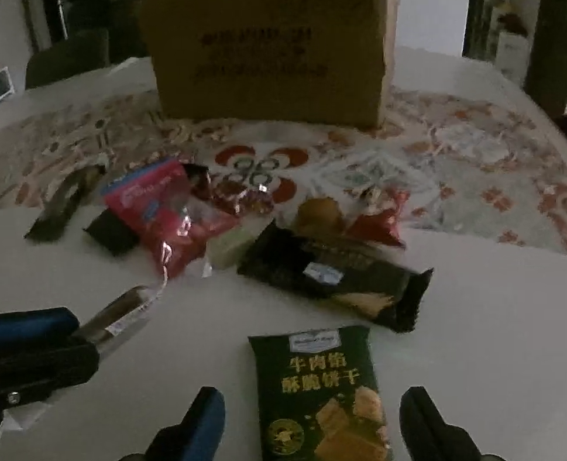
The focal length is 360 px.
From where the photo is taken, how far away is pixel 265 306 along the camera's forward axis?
17.0 cm

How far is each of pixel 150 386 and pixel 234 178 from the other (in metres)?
0.16

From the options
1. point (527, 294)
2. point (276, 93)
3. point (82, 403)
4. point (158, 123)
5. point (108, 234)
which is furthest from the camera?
point (158, 123)

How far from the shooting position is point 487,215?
217 millimetres

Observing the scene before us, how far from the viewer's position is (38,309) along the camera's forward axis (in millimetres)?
182

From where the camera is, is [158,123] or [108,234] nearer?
[108,234]

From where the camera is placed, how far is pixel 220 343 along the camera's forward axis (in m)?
0.16

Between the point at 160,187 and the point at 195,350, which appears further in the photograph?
the point at 160,187

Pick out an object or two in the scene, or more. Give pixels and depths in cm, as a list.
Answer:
- patterned cloth (425, 157): 27.6 cm
- dark green cracker pack (328, 437): 10.9 cm
- cardboard box (272, 48): 29.0 cm
- bar (123, 315): 13.0 cm

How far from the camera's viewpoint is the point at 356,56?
272 mm

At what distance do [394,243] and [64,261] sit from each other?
20.8 centimetres

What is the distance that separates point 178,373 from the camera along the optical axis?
0.15m

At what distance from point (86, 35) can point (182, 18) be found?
2.485ft

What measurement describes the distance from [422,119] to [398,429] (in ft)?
1.00

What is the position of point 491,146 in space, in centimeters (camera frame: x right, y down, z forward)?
(19.3, -8.8, 29.7)

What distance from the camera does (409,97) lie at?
1.282 feet

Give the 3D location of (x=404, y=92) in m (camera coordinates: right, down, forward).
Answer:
(0.142, -0.175, 0.404)

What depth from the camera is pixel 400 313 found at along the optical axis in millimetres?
148
